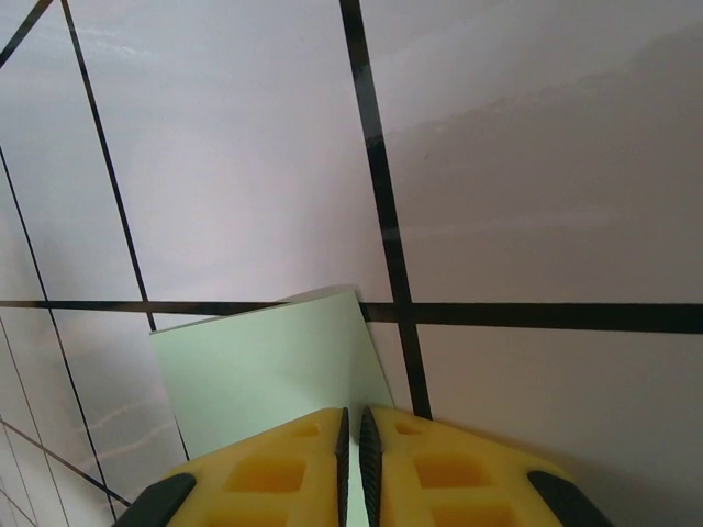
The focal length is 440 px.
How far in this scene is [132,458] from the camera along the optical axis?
0.614 ft

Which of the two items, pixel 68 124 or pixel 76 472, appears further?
pixel 76 472

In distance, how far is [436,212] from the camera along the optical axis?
0.07 m

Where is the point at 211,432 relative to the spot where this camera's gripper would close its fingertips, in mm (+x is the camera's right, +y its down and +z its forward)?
(-46, 18, 44)

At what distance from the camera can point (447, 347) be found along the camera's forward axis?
0.08 meters

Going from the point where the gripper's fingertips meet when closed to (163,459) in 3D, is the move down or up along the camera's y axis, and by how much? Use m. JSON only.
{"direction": "down", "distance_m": 0.040}

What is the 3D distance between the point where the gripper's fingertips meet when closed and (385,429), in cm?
1.7

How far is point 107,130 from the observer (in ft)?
0.43

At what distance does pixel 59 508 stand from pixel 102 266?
245 millimetres

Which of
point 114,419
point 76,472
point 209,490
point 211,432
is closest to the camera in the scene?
point 209,490

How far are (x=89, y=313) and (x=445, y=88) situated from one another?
17.0 centimetres

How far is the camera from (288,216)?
0.09 meters

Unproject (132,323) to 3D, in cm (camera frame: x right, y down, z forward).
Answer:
(-7.7, 2.0, 15.3)

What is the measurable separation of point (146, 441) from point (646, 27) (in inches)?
7.67

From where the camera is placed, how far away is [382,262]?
0.264 feet

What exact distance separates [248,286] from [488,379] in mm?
61

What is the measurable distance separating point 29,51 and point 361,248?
0.15 meters

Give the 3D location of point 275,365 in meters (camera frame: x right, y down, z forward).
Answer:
(-0.019, 0.024, 0.108)

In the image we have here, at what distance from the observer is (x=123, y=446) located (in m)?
0.19

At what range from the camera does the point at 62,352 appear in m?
0.21

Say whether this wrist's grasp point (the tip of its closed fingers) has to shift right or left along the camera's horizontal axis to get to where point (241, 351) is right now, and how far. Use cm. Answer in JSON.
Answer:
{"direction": "left", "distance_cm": 3.1}

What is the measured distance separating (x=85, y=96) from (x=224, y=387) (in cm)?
10.0

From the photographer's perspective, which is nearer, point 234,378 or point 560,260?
point 560,260

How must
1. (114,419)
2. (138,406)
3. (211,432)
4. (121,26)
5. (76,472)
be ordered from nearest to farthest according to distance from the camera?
(121,26)
(211,432)
(138,406)
(114,419)
(76,472)

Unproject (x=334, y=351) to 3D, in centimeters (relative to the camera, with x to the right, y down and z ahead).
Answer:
(-0.4, 1.8, 9.4)

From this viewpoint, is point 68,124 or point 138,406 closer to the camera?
point 68,124

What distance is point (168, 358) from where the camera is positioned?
0.14m
